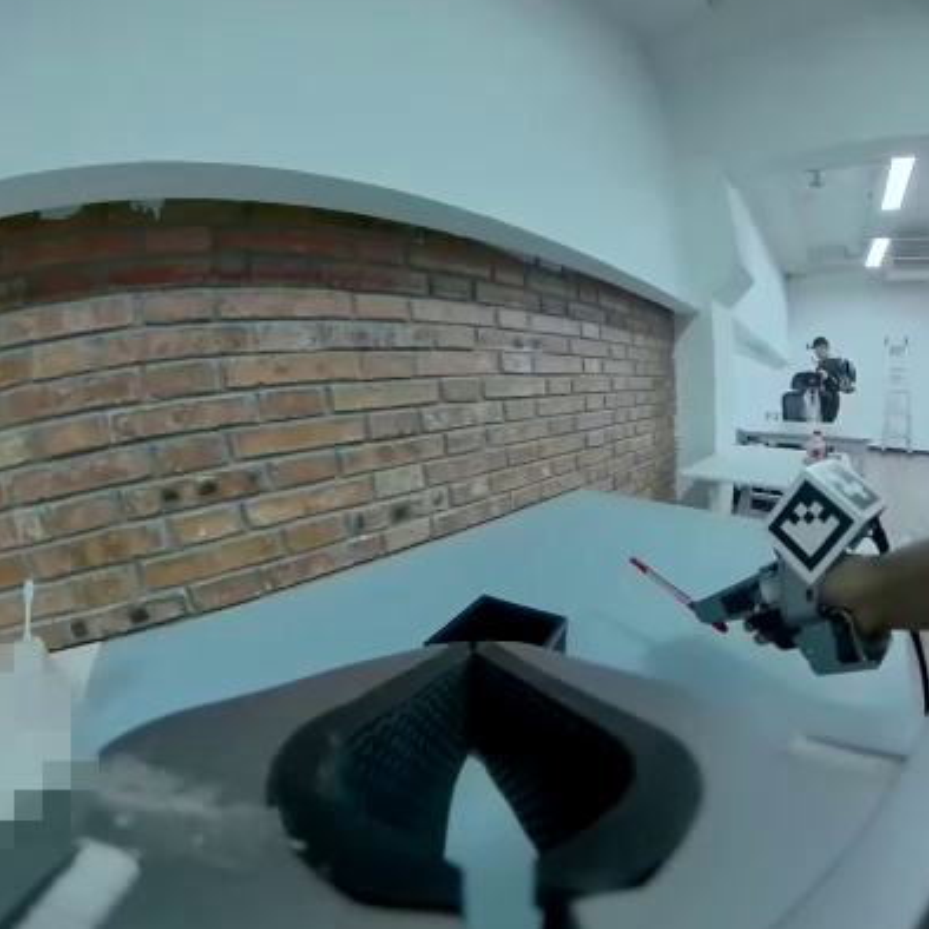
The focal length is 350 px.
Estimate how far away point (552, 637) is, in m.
0.255
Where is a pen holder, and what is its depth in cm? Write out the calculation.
Position in the image: (498, 618)
Endpoints: (452, 619), (568, 625)
Apparent size = √((568 − 452)² + (625 − 619)²) = 116 px
Physical size ≈ 9.6 cm
Distance from the camera = focal length × physical size / apparent size = 350 × 9.6 / 116 = 29.0 cm
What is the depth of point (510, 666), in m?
0.090
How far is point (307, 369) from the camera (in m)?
0.566
